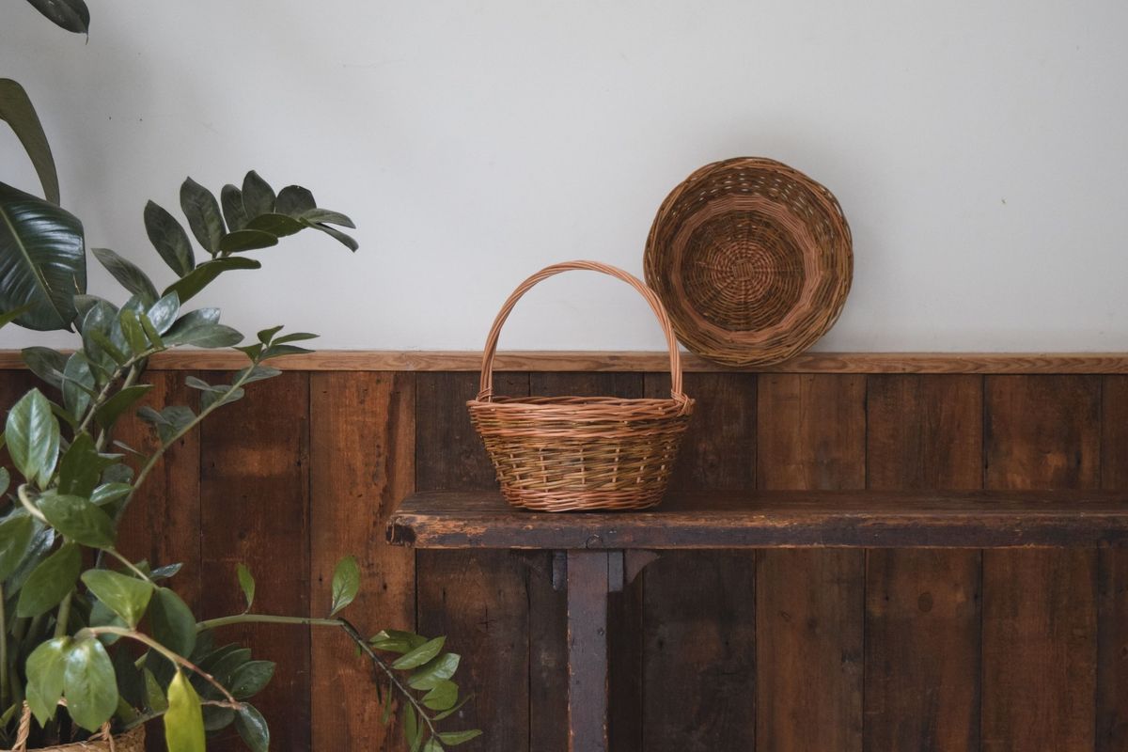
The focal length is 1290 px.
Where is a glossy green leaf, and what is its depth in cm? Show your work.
Location: (209, 275)
Edges: (165, 292), (252, 258)
Size in the image = √((252 − 165)² + (292 − 258)²) = 93 px
Real size ≈ 11.0 cm
Distance from the camera = focal length × real size ÷ size in the image = 1290 × 11.0 ÷ 93 = 152.6 cm
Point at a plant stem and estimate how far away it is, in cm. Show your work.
Location: (348, 632)
Edges: (201, 622), (438, 733)
Size in the image = √((438 − 201)² + (733 − 622)²) = 262 px
Real size ≈ 33.8 cm
Distance from the camera = focal length × real size ÷ size in the image = 1290 × 33.8 ÷ 262 = 166.4 cm
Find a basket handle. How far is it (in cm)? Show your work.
Location: (591, 269)
Edges: (494, 321), (672, 325)
Size in the image = √((672 − 494)² + (325 − 321)²) = 178 px
Real size ≈ 22.9 cm
Distance from the camera = focal length × real size ÷ size in the image = 1290 × 22.9 ÷ 178 = 166.0 cm
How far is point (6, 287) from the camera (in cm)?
164.4
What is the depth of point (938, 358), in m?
1.90
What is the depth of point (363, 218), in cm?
193.6
